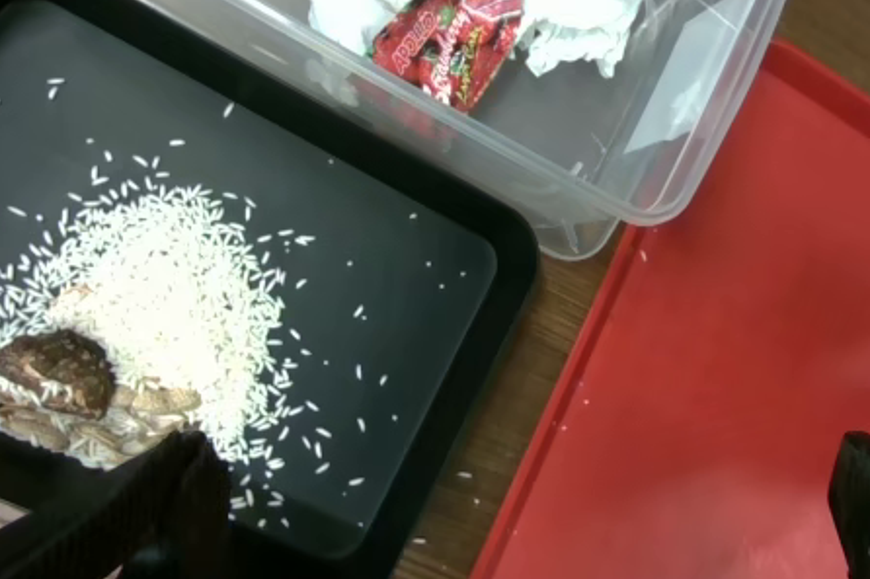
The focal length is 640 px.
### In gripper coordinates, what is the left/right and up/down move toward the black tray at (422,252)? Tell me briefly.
Go 5.2 cm to the left and 6.8 cm down.

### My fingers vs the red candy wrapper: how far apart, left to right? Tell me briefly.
Looks like 4.1 cm to the left.

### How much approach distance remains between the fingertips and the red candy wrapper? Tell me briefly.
Roughly 23.7 cm.

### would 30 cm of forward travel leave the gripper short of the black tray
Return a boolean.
false

